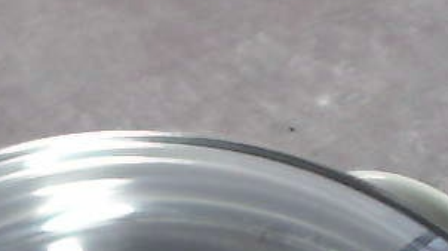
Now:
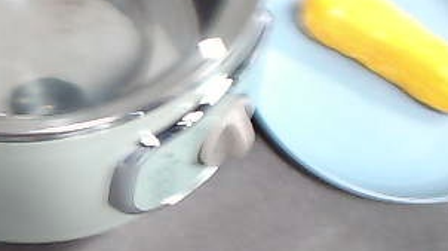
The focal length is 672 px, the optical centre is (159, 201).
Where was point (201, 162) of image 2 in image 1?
out of view
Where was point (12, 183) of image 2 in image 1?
out of view
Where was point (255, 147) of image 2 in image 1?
out of view
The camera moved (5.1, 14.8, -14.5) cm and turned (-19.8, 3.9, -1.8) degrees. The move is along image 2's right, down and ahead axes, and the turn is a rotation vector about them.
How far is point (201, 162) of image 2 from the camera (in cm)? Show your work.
Same point in image 1: out of view, so can't triangulate
Depth by eye ≈ 32.8 cm
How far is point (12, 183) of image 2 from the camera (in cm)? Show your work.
Same point in image 1: out of view, so can't triangulate
Depth by eye ≈ 29.6 cm
